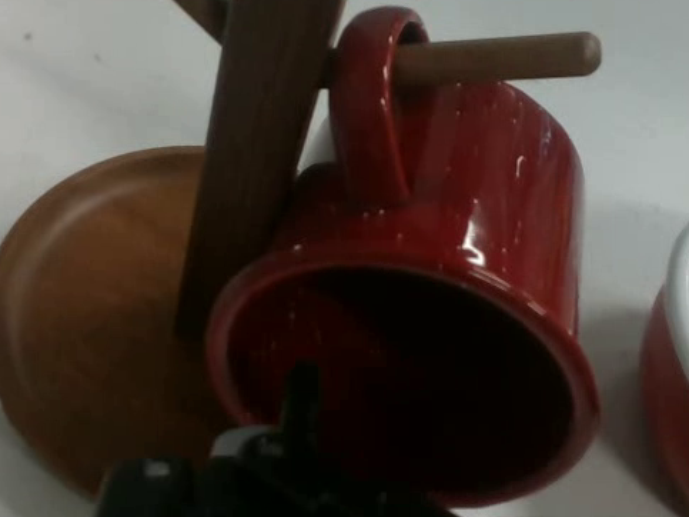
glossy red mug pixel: (457, 273)
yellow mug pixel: Not in this picture.
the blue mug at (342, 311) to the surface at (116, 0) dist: No blue mug visible.
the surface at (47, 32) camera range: 15.3in.
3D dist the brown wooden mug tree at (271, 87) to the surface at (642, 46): 14.3in.
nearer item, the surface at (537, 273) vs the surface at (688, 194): The surface at (537, 273).
